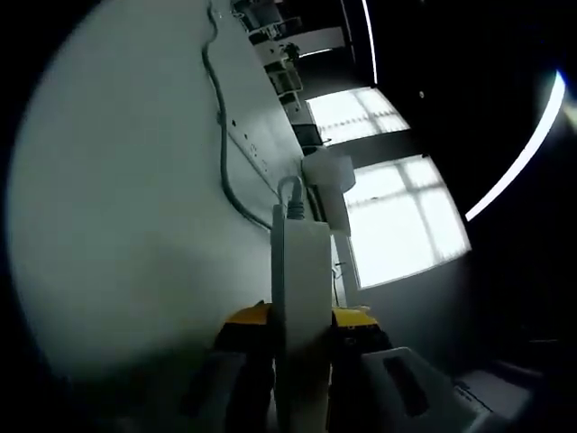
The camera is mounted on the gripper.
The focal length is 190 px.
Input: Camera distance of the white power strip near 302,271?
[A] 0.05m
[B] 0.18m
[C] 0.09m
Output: [C]
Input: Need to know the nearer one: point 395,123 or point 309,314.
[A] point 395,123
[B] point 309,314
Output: [B]
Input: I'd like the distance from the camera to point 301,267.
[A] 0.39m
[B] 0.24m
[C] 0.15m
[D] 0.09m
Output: [D]
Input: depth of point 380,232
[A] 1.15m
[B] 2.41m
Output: [B]
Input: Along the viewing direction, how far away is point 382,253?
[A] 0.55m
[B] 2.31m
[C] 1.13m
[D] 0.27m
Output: [B]
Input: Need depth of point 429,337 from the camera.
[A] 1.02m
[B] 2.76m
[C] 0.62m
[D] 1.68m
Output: [D]
